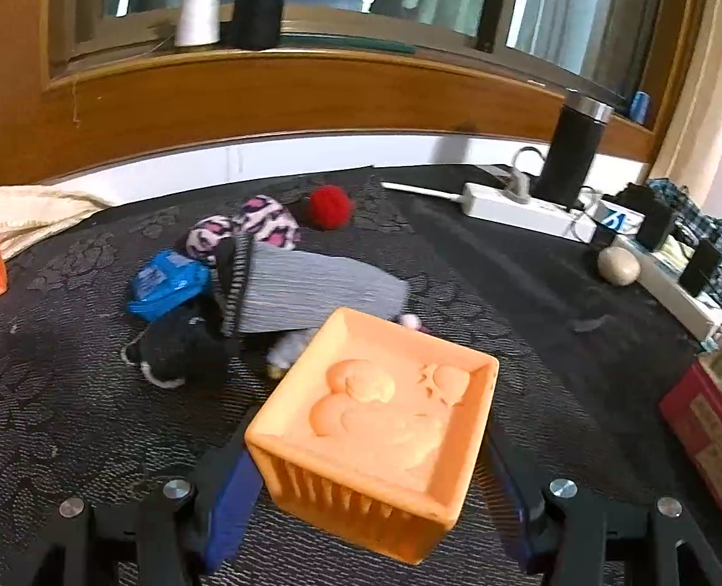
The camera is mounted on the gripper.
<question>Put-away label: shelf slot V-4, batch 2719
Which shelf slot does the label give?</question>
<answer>The label gives shelf slot V-4.</answer>
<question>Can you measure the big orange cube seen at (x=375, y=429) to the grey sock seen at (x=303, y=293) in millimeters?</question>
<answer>Around 116 millimetres.</answer>
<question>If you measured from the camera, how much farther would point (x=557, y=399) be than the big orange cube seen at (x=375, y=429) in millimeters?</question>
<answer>I'd say 148 millimetres.</answer>
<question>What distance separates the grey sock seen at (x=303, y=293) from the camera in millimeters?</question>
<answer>It's 197 millimetres away.</answer>
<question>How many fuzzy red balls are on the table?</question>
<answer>Just one</answer>
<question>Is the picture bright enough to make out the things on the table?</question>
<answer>Yes, the scene is lit well enough to make out the things on the table.</answer>
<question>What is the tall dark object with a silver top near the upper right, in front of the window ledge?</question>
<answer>A black bottle or flask</answer>
